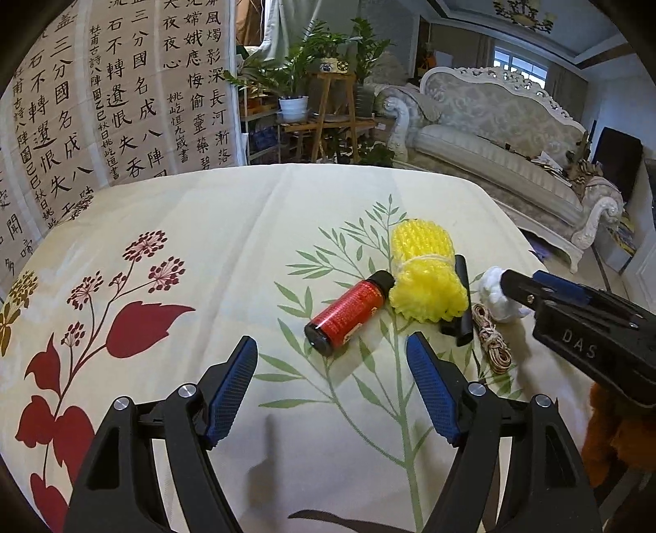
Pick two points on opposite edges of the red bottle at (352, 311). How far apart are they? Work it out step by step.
Physical size ≈ 2.2 cm
Opposite edges: (340, 296), (363, 324)
Apparent size = √((363 - 340)² + (324 - 296)²) = 36 px
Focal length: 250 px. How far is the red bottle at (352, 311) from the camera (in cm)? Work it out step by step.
Depth = focal length · physical size / apparent size = 250 · 2.2 / 36 = 15.3 cm
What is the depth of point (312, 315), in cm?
16.9
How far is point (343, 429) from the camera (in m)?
0.118
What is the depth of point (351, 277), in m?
0.197
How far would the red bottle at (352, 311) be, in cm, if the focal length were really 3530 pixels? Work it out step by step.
Depth = focal length · physical size / apparent size = 3530 · 2.2 / 36 = 215.7 cm
